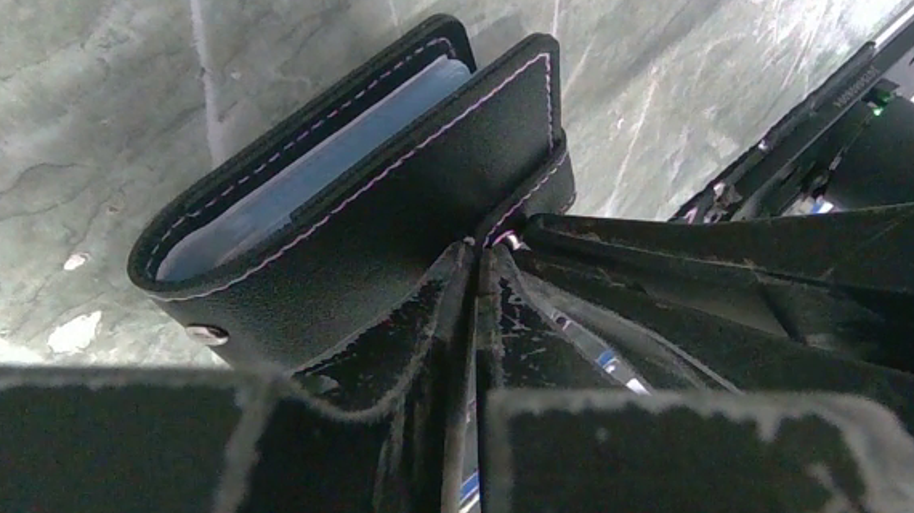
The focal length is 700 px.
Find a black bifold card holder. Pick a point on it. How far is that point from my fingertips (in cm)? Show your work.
Where the fingertips would meet: at (474, 250), depth ≈ 14.9 cm
Black bifold card holder: at (412, 164), depth ≈ 11.8 cm
Ahead = object depth − fingertip depth = 11.8 − 14.9 = -3.1 cm
Right of the fingertips ≈ -0.9 cm
Down from the fingertips ≈ -1.8 cm
Distance = √(ahead² + right² + down²) = √((-3.1)² + (-0.9)² + (-1.8)²) = 3.7 cm
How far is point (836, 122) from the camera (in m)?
0.316
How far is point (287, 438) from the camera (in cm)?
3.8
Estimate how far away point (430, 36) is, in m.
0.126
